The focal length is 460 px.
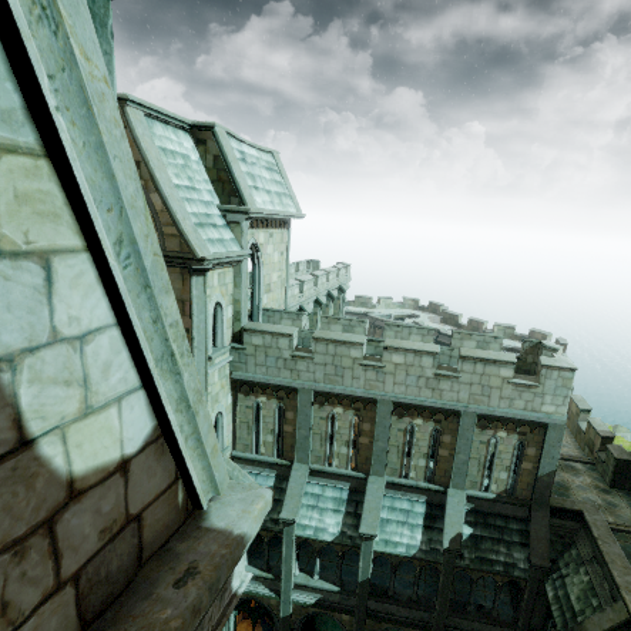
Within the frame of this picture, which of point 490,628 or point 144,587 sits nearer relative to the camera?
point 144,587

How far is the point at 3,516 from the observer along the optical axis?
1.62 metres

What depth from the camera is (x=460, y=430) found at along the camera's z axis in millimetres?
16552

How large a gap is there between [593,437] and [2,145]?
25.8 metres

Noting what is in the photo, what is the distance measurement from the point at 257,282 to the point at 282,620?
14.8 m

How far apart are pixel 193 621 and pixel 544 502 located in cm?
1774

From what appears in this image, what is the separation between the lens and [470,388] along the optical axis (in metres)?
16.2

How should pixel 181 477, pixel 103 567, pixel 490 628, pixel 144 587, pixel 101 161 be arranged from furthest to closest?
1. pixel 490 628
2. pixel 181 477
3. pixel 144 587
4. pixel 103 567
5. pixel 101 161

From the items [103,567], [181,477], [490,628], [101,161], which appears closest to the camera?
[101,161]

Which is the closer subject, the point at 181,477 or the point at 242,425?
the point at 181,477

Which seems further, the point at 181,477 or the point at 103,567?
the point at 181,477

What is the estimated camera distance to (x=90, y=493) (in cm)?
202

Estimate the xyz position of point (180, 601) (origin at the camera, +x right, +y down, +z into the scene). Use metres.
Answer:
(-0.66, 1.42, 2.22)

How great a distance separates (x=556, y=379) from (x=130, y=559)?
637 inches

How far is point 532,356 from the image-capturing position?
18599mm

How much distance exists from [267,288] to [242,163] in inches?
220

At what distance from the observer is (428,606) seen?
17.0 m

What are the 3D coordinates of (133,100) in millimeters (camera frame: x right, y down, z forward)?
(-5233, -6219, 14716)

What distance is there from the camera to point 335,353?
17.4 meters

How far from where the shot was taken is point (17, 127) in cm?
159

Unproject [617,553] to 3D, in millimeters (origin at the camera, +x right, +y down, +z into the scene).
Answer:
(10123, 7973, 13609)

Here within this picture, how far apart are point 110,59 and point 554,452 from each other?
1756cm

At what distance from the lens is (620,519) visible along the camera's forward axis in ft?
53.7
